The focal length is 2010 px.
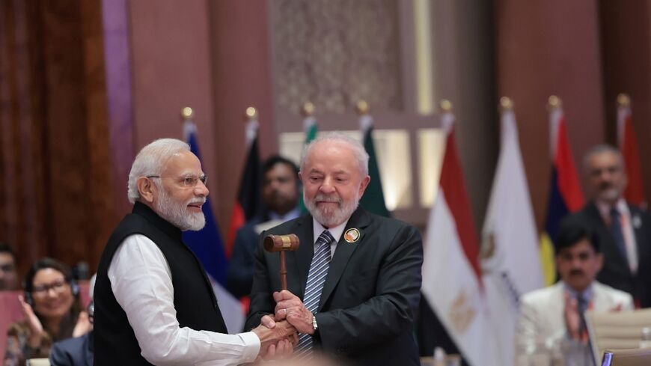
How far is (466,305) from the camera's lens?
45.4 ft

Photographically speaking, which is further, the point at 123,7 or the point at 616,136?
the point at 616,136

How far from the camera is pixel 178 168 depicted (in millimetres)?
7264

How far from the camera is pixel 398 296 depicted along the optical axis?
7.55m

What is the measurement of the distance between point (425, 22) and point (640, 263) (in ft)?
13.5

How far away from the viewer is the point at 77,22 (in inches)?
591

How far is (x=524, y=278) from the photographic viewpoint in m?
14.3

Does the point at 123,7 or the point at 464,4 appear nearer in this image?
the point at 123,7

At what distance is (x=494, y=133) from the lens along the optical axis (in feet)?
56.5

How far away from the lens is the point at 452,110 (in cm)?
1689

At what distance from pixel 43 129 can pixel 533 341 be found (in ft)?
17.6

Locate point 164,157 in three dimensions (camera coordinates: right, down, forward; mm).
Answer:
(-580, -92, 7246)

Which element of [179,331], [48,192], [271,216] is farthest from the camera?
[48,192]

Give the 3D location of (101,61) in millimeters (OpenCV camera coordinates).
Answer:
(-1560, -849, 14022)

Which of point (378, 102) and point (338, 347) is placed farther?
point (378, 102)

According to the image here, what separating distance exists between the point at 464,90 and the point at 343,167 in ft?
30.9

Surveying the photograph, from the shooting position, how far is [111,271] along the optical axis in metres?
6.92

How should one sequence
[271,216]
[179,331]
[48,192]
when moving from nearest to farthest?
[179,331]
[271,216]
[48,192]

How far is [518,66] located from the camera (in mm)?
16478

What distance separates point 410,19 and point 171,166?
966 cm

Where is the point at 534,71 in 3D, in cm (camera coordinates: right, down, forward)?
(168, -90, 1621)

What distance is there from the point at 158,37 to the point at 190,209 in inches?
269

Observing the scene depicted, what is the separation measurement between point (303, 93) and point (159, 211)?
9.12 metres
